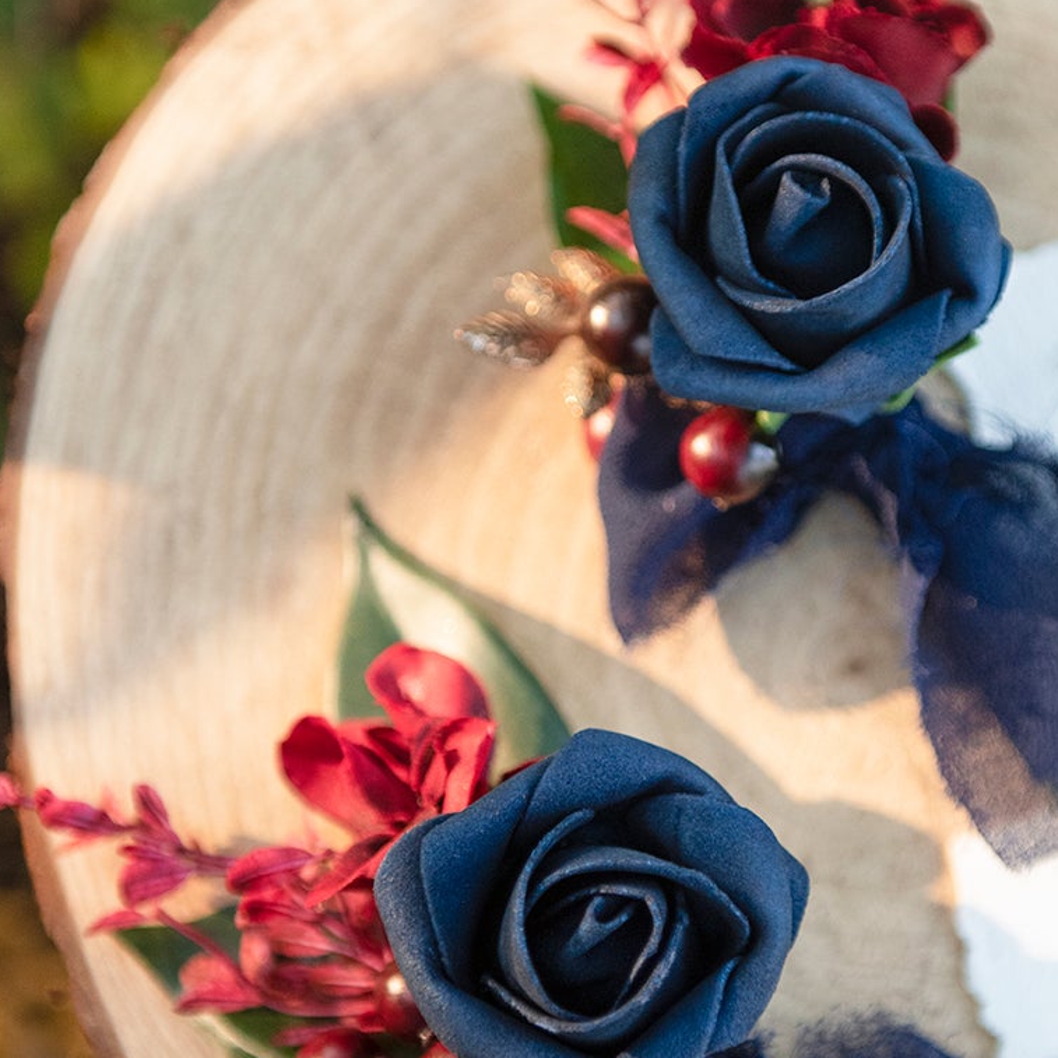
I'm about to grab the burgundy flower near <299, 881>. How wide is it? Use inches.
2 inches
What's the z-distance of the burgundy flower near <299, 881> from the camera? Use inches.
17 inches
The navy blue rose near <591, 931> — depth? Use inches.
14 inches
